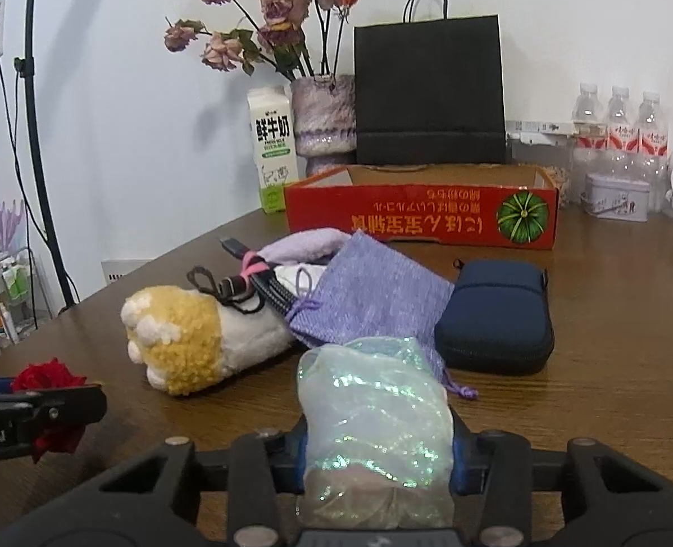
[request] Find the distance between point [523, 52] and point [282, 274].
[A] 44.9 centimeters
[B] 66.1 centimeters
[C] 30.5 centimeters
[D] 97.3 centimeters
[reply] B
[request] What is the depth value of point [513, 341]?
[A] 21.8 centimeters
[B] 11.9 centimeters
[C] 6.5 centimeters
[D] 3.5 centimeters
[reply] A
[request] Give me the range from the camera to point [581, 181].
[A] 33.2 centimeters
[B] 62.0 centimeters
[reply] B
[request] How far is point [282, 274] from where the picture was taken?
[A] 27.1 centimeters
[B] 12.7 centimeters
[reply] A
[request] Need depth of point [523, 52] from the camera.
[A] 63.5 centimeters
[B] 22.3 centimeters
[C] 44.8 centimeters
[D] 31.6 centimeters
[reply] A
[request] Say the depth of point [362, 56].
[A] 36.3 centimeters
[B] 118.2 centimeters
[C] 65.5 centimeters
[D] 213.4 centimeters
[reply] C
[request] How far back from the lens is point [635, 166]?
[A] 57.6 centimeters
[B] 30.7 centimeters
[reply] A
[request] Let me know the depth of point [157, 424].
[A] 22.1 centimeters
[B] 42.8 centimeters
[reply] A
